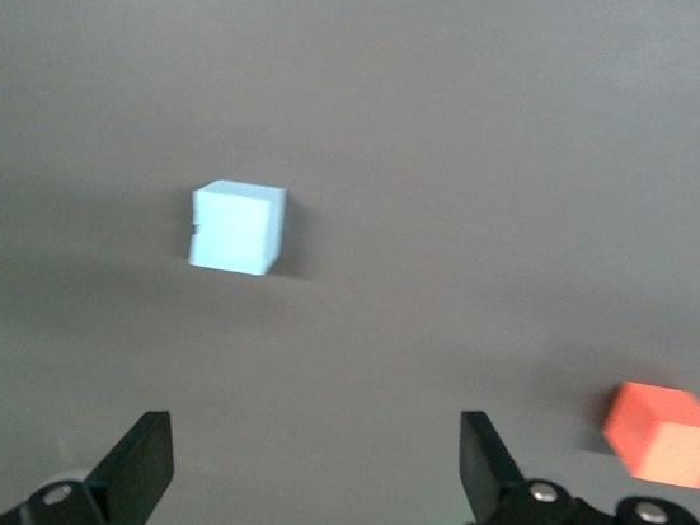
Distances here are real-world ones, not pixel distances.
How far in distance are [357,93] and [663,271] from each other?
313 millimetres

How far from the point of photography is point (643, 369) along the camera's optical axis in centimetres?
47.4

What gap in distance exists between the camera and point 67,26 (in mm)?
389

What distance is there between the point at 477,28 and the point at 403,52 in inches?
2.34

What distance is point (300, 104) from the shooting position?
405mm

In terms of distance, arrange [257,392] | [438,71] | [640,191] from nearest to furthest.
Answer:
1. [438,71]
2. [640,191]
3. [257,392]

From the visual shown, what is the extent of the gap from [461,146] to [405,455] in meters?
0.317

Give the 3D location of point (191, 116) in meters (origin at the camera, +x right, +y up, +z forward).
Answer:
(-0.134, 0.124, 0.410)

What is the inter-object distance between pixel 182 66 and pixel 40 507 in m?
0.372

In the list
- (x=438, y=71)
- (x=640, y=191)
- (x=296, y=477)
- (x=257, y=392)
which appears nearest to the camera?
(x=438, y=71)

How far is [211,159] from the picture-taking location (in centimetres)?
42.2

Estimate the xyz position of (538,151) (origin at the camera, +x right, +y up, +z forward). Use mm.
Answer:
(157, 93, 411)

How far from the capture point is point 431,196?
0.427m

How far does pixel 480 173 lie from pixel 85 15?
1.146ft

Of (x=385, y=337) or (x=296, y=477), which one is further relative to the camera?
(x=296, y=477)

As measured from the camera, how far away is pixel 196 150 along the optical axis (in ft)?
1.377

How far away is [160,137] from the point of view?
417 millimetres

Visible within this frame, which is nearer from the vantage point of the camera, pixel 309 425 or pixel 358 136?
pixel 358 136

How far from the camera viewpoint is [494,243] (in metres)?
0.438

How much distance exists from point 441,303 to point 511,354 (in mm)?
87

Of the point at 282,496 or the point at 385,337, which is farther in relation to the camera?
the point at 282,496

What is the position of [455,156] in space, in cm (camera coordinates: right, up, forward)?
(8.9, 8.9, 41.5)

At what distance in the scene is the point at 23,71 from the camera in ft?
1.315
